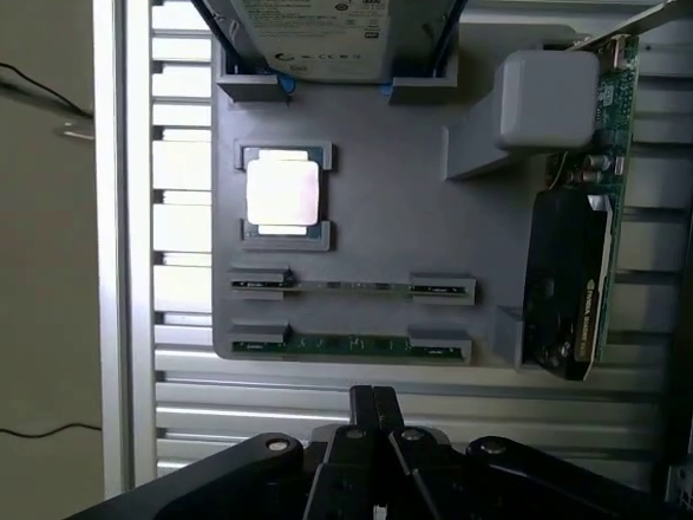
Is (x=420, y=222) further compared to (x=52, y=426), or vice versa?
(x=52, y=426)

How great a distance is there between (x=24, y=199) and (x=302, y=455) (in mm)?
1347

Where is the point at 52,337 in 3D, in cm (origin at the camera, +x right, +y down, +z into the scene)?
(-77.6, 20.4, 119.4)

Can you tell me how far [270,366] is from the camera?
12.03 inches

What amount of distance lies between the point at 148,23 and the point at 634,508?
1.087 feet

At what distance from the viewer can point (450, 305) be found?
29.1 cm

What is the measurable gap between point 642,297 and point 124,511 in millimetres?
320

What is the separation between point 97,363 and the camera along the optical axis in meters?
1.189

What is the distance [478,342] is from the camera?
0.294 metres

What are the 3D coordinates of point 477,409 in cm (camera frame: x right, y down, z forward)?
(8.7, 10.0, 30.8)

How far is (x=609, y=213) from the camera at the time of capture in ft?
0.692

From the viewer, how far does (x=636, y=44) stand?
0.665 feet

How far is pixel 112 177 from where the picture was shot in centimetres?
29.5

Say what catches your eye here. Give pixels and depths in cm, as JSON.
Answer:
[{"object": "slatted worktop", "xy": [190, 391], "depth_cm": 31.0}, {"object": "grey holder", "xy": [396, 219], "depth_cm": 28.8}, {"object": "hard drive", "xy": [302, 25], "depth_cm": 20.0}, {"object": "ram", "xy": [351, 343], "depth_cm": 28.5}, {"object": "square chip", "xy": [283, 193], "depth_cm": 27.4}]

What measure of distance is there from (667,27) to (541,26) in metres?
0.077

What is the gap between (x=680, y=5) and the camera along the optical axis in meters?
0.168

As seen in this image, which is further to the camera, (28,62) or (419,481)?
(28,62)
